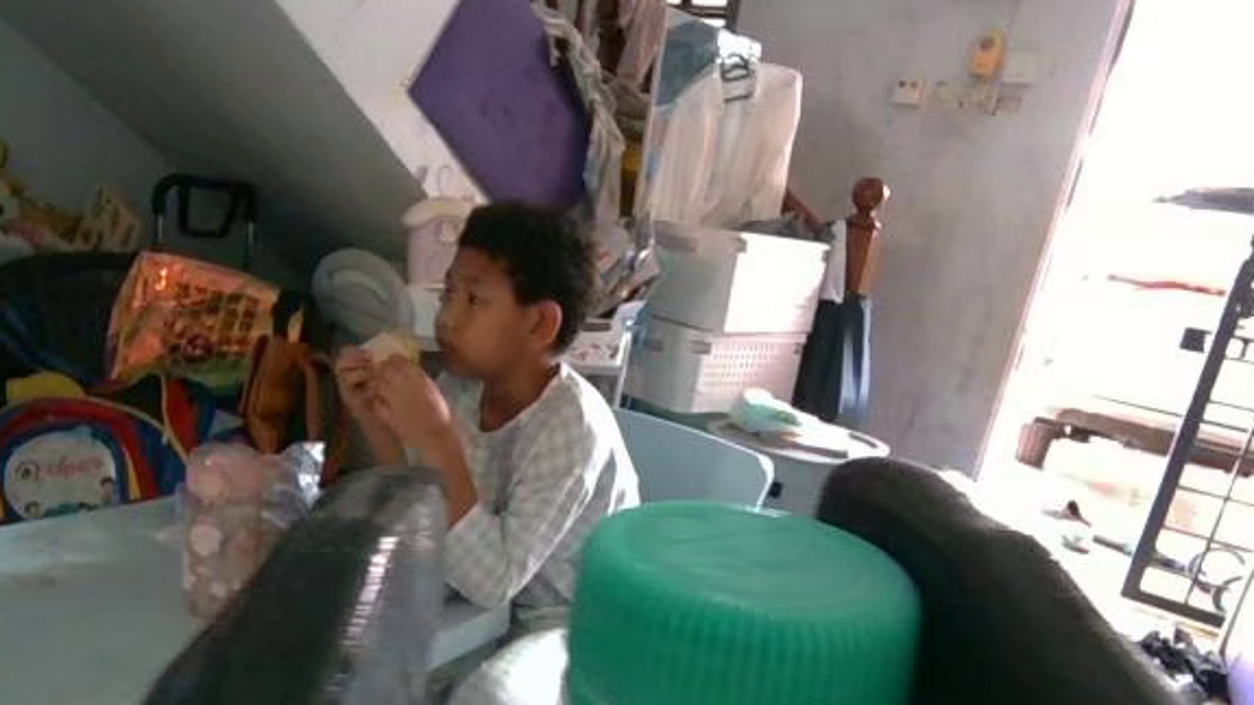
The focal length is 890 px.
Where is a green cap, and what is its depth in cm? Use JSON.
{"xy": [742, 638], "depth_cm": 6.9}
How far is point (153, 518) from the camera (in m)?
1.225
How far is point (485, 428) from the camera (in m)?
1.196
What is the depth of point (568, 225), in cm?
112.3
